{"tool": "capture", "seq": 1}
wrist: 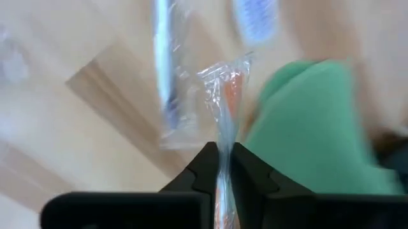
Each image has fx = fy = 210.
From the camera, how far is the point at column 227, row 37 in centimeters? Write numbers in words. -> thirteen centimetres
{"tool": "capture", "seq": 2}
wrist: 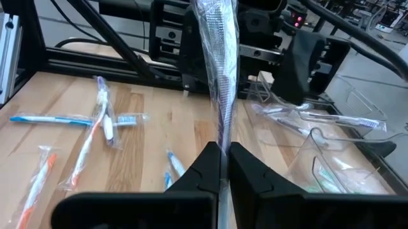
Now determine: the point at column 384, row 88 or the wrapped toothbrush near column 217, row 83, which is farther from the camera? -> the point at column 384, row 88
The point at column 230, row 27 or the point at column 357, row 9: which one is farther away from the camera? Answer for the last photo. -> the point at column 357, row 9
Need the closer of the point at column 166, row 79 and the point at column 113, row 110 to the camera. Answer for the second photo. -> the point at column 113, row 110
